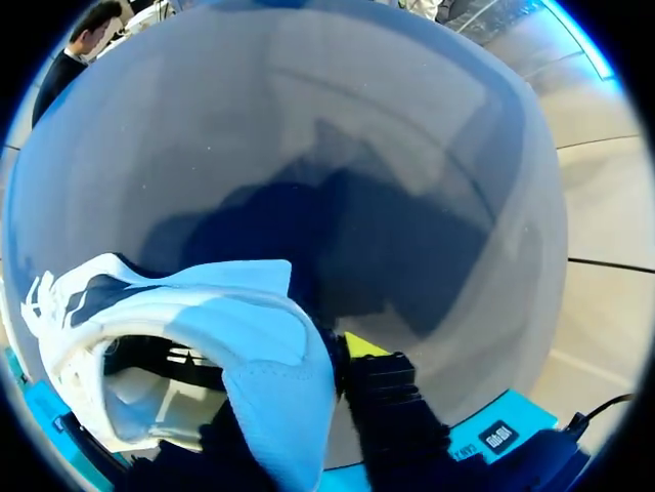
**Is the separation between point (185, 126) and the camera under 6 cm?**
No.

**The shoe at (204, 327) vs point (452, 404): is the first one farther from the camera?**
No.

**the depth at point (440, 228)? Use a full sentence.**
Point (440, 228) has a depth from the camera of 16.8 cm.

